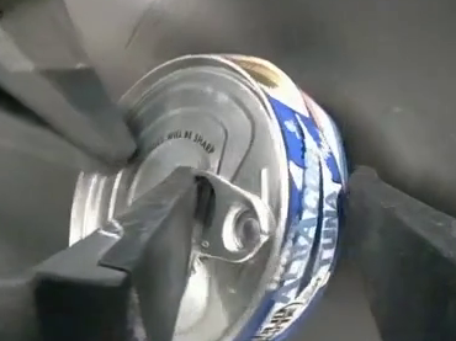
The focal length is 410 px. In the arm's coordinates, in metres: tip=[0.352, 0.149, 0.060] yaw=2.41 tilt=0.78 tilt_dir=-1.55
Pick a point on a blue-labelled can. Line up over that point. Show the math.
Blue-labelled can: pixel (253, 209)
Spot straight below the gripper: (283, 193)
Offset right in the picture ~ -0.003 m
Offset up in the picture ~ -0.004 m
Picture right, in the arm's axes = (cos(yaw), sin(yaw)) = (cos(2.41), sin(2.41)) = (-0.744, 0.668)
Picture up, in the arm's axes = (-sin(yaw), cos(yaw)) = (-0.668, -0.744)
Move = offset right * picture right + offset up * picture up = -0.003 * (-0.744, 0.668) + (-0.004) * (-0.668, -0.744) = (0.005, 0.001) m
New position = tip + move = (0.352, 0.149) + (0.005, 0.001) = (0.357, 0.150) m
Distance to move = sqrt(0.005**2 + 0.001**2) = 0.005 m
Lined up already (within 0.02 m)? 0.005 < 0.02, so yes
